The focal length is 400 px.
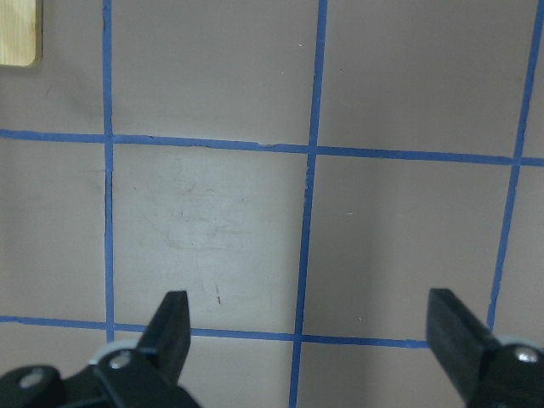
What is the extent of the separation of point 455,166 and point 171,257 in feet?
1.171

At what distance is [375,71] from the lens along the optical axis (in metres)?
0.449

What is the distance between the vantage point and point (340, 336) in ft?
1.654

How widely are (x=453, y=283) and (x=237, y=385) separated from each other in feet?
0.998

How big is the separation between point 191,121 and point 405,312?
0.349 metres

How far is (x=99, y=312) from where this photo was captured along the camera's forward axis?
19.80 inches

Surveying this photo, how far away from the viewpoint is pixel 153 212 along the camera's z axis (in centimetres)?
47.9

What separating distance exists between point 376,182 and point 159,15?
0.310 meters

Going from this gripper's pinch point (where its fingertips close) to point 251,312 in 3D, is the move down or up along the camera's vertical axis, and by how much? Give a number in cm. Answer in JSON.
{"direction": "down", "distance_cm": 9.9}

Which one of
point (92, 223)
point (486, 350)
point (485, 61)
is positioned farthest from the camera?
point (92, 223)

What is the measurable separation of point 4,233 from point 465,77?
0.577m

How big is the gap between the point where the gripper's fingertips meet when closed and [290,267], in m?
0.332

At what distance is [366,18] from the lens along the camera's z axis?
439mm

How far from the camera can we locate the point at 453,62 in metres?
0.446

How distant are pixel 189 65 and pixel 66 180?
20.0 cm

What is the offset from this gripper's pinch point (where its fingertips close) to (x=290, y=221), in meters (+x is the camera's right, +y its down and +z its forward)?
(0.002, -0.016, 0.320)

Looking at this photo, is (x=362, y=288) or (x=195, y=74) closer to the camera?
(x=195, y=74)

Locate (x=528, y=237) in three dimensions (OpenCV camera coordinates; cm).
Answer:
(30.1, 4.2, 47.9)

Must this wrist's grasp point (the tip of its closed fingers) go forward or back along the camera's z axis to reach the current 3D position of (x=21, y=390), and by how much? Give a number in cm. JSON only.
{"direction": "back", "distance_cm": 7.1}

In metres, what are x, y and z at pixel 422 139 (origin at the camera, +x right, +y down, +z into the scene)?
(0.167, -0.073, 0.461)

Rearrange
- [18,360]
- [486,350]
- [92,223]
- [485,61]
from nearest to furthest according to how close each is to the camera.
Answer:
1. [486,350]
2. [485,61]
3. [92,223]
4. [18,360]

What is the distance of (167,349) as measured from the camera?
11.6cm

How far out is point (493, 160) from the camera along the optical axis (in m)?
0.464

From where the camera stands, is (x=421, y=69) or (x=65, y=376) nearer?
(x=421, y=69)

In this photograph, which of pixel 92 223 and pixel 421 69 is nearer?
pixel 421 69

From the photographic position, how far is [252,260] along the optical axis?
488 mm

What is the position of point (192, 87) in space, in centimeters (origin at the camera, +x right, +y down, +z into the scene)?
(-9.9, -13.2, 45.4)
